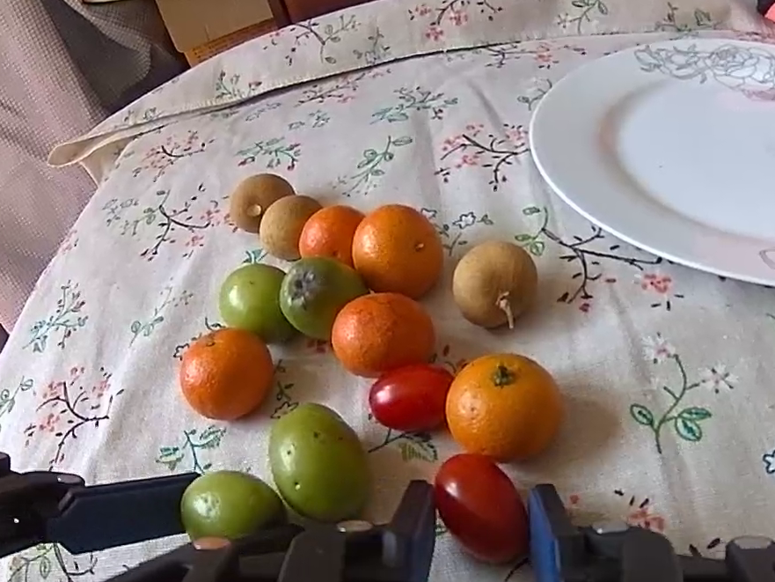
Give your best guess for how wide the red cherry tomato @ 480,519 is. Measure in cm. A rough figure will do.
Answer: 2
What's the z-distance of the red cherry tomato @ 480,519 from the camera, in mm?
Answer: 144
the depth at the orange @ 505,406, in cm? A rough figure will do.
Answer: 17
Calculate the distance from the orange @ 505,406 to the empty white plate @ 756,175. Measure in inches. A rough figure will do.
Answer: 6
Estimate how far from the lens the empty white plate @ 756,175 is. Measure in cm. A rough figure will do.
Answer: 25
